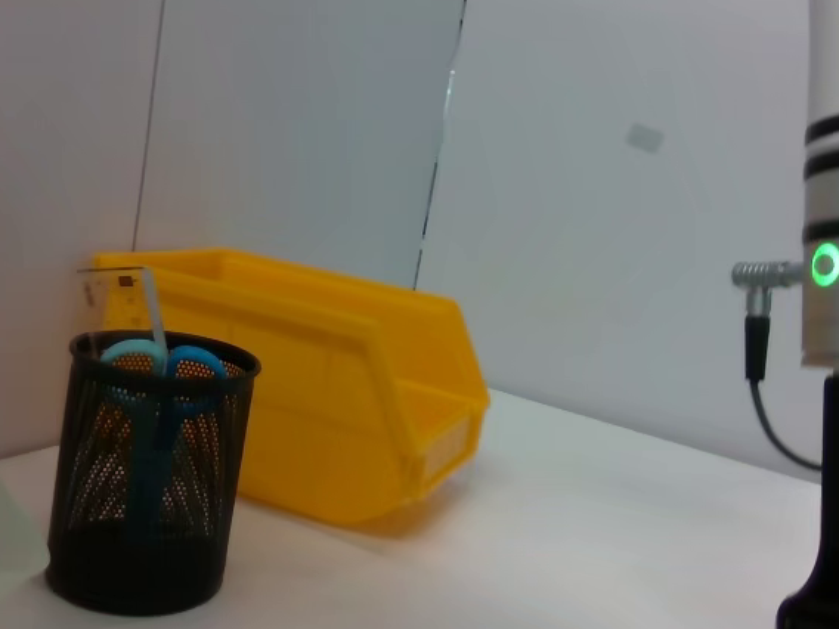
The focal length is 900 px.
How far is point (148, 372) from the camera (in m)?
0.368
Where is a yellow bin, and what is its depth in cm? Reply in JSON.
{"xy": [340, 389], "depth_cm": 47.9}
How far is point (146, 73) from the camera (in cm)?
55.5
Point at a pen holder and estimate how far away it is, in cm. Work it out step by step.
Position in the image: (148, 477)
Opposite edges: (59, 464), (236, 483)
Span in the image = sqrt((236 - 59)**2 + (483 - 464)**2) = 178 px
Real span ~ 7.4 cm
Distance = focal length * real span / span in the image = 900 * 7.4 / 178 = 37.4 cm
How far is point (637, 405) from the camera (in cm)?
84.6
